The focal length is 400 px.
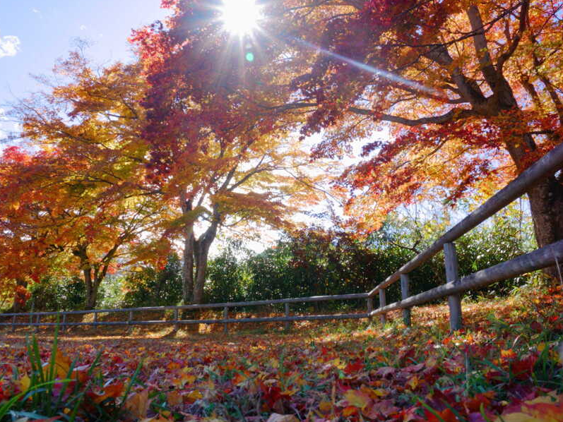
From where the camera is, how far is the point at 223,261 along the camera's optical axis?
606 inches

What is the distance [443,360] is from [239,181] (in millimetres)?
11415

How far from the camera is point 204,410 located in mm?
1299

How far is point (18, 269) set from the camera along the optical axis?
1293 centimetres

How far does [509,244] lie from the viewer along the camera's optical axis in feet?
34.5

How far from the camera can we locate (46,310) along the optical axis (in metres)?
19.5

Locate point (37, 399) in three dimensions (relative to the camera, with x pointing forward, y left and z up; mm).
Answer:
(987, 598, -465)

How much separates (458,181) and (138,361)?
6.66 metres

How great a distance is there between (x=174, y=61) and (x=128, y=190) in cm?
488

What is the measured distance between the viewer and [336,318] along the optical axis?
30.2 ft

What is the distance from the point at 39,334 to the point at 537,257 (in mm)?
14411

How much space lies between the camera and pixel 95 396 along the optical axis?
3.32 feet

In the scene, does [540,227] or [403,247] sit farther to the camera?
[403,247]

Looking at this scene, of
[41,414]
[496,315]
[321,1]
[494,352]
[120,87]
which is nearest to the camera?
[41,414]

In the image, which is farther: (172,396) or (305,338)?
(305,338)

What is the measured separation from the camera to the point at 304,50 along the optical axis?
20.0 ft

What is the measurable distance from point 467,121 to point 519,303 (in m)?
2.97

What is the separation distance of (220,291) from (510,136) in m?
11.6

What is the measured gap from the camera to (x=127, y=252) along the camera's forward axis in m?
12.6

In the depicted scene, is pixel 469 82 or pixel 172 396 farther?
pixel 469 82

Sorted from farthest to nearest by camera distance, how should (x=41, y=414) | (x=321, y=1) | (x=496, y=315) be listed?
(x=321, y=1)
(x=496, y=315)
(x=41, y=414)

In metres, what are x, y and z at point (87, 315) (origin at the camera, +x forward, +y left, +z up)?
(17.97, 8.67, -4.67)

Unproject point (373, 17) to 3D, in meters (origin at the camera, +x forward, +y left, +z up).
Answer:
(4.85, -1.12, 2.35)
